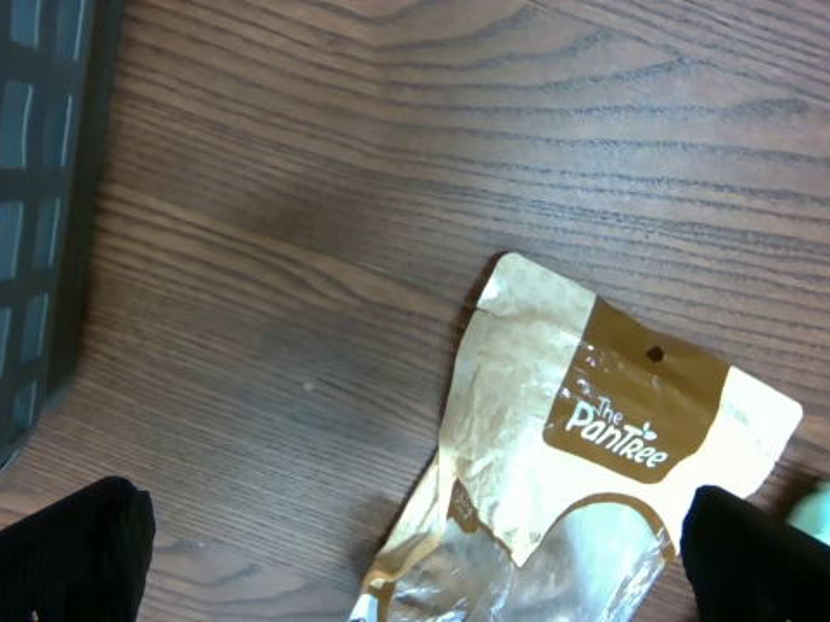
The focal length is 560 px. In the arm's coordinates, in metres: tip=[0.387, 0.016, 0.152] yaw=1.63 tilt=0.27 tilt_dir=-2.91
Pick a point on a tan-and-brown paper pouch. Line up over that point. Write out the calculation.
Tan-and-brown paper pouch: pixel (602, 420)
Where the gripper would land: (423, 319)
Gap right in the picture ≈ 0.073 m
Gap up in the picture ≈ -0.033 m
Picture right, in the arm's axes = (cos(yaw), sin(yaw)) = (cos(1.63), sin(1.63)) = (-0.059, 0.998)
Picture up, in the arm's axes = (-sin(yaw), cos(yaw)) = (-0.998, -0.059)
Move = gap right * picture right + gap up * picture up = 0.073 * (-0.059, 0.998) + (-0.033) * (-0.998, -0.059) = (0.029, 0.075) m
Target = tip + move = (0.387, 0.016) + (0.029, 0.075) = (0.416, 0.091) m
Distance to move = sqrt(0.029^2 + 0.075^2) = 0.080 m
Lined up already (within 0.02 m)? 0.080 >= 0.02, so no
